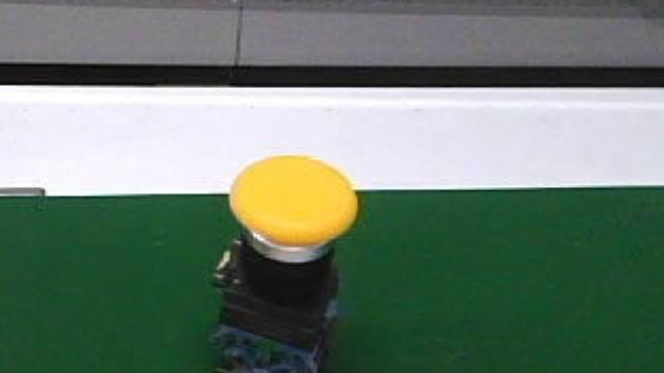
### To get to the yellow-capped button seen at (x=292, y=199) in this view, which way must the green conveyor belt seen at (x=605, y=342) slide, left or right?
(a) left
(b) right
(a) left

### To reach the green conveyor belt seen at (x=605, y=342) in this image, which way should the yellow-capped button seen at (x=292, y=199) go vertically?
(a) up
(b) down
(b) down

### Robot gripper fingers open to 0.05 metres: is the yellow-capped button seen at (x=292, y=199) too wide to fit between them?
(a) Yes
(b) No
(b) No

